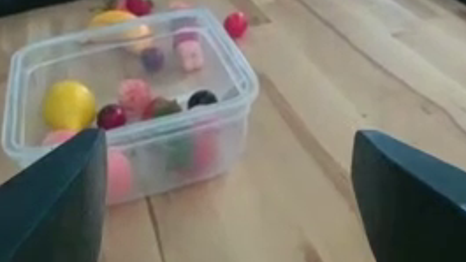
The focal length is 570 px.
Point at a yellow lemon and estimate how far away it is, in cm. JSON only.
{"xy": [71, 101], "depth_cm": 44.2}
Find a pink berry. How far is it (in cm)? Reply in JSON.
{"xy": [238, 14], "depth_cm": 60.3}
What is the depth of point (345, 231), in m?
0.336
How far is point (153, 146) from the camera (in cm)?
35.6
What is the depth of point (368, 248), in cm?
32.2
